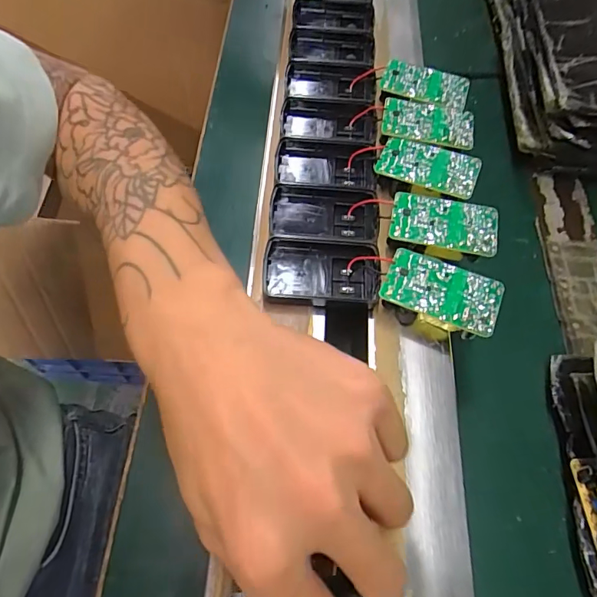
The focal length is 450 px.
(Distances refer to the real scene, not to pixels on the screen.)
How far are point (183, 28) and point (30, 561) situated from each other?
64.5 centimetres

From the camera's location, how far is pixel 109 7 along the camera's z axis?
0.684 meters

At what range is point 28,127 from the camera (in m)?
0.232

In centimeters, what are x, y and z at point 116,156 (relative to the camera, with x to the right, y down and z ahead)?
(-9.8, -7.7, 24.4)

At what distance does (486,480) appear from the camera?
0.280 metres

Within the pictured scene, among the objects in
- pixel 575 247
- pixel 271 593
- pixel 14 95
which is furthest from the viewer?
pixel 575 247

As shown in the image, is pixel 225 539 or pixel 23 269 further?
pixel 23 269

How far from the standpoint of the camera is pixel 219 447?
152 mm

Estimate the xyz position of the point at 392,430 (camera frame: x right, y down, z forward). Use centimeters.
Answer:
(3.6, 5.0, 17.2)

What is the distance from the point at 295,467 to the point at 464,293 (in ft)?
0.511

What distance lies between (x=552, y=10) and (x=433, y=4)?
0.186 metres

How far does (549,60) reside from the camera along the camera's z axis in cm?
34.7

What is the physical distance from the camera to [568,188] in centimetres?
38.7

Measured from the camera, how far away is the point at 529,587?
0.833ft

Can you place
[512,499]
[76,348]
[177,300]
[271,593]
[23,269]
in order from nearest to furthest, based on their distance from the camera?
[271,593] < [177,300] < [512,499] < [23,269] < [76,348]

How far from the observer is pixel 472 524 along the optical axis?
267 mm

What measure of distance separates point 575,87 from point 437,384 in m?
0.255

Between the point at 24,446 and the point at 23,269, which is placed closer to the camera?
the point at 24,446

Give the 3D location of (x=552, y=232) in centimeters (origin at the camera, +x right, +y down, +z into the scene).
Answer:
(20.6, -5.3, 36.7)

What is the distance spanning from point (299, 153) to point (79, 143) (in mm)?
143

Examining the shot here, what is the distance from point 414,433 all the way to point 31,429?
12.39 inches

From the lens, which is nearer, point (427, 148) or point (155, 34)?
point (427, 148)

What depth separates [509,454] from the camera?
0.290 m
